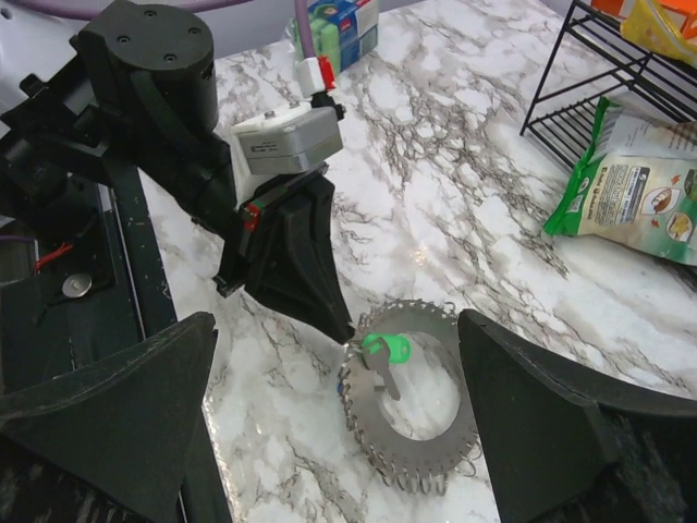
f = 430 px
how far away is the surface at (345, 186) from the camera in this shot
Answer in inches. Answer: Around 20.3in
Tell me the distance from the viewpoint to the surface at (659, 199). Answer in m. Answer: Around 0.387m
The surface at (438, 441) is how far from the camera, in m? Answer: Around 0.341m
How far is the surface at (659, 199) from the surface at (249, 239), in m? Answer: Around 0.368m
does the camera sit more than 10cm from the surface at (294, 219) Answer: Yes
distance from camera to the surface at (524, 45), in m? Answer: Around 0.664m
